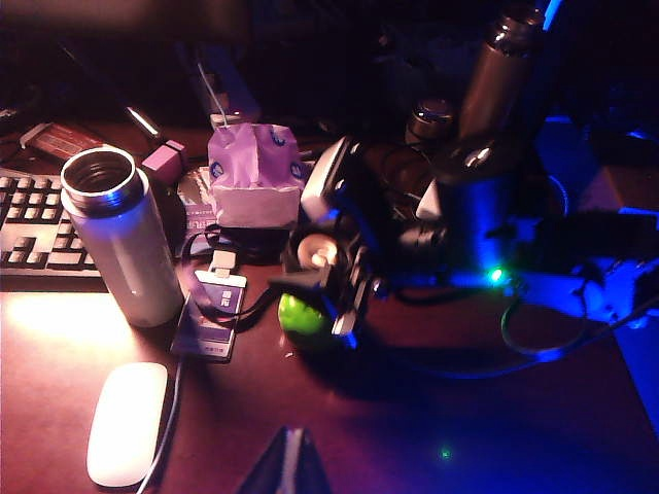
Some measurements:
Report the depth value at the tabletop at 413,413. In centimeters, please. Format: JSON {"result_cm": 48}
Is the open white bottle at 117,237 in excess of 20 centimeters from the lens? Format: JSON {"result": true}
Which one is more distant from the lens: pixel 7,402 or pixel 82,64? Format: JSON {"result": "pixel 82,64"}
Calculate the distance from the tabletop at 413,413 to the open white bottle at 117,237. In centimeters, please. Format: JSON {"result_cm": 33}
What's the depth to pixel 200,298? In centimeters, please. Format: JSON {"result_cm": 53}
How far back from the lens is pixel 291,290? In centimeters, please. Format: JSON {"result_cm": 39}
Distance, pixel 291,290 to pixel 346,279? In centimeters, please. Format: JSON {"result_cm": 5}
